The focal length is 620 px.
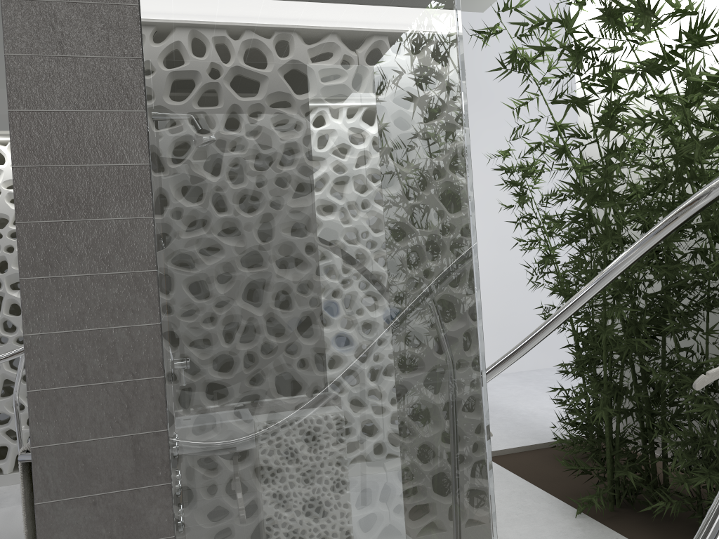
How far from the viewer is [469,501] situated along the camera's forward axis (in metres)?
1.78

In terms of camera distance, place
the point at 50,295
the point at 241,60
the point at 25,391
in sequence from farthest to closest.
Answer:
1. the point at 25,391
2. the point at 241,60
3. the point at 50,295

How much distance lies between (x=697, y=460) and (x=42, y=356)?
3.62m

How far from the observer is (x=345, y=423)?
168 cm

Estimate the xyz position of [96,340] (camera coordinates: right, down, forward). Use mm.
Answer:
(-640, 172, 1515)

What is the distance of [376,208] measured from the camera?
1722mm

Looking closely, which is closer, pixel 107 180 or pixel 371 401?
pixel 107 180

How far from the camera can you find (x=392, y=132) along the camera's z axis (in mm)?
1739

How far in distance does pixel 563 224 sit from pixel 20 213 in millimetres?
3917

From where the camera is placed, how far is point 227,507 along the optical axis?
1594mm

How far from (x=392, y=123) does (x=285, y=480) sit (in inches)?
39.7

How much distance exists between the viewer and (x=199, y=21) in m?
1.60

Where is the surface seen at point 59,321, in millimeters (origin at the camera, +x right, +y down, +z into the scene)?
(-720, 124, 1493)

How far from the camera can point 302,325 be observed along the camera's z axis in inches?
65.3

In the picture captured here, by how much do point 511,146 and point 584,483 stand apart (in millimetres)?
6019

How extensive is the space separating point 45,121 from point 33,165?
4.3 inches

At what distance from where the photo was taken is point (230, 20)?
5.32ft

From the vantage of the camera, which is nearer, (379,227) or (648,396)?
(379,227)

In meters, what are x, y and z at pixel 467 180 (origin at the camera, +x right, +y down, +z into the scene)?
(0.31, -0.26, 1.80)

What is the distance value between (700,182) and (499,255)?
5458 millimetres

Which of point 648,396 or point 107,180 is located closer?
point 107,180

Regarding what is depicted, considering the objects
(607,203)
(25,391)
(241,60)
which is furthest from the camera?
(25,391)

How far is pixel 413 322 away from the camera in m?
1.75
